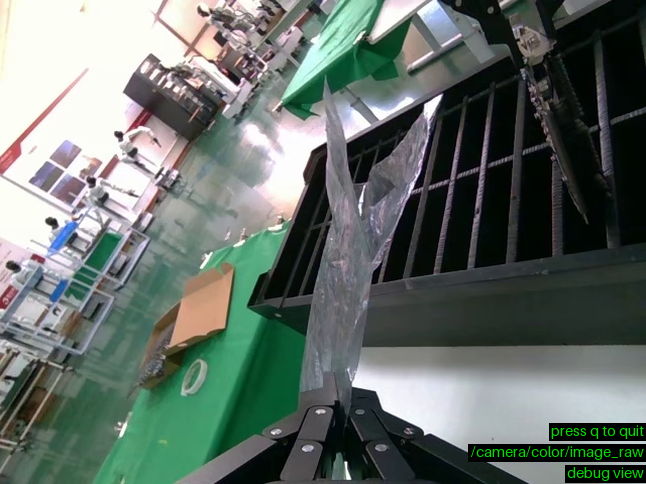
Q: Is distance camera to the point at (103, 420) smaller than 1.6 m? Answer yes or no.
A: No.
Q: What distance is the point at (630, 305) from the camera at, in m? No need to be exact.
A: About 0.3 m.
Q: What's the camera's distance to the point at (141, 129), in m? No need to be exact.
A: About 7.1 m.
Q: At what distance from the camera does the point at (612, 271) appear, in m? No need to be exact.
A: About 0.3 m.
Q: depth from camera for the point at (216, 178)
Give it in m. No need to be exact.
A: About 5.6 m.
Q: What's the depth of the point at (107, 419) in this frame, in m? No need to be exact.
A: About 3.7 m.
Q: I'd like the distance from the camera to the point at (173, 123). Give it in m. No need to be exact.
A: About 7.6 m.
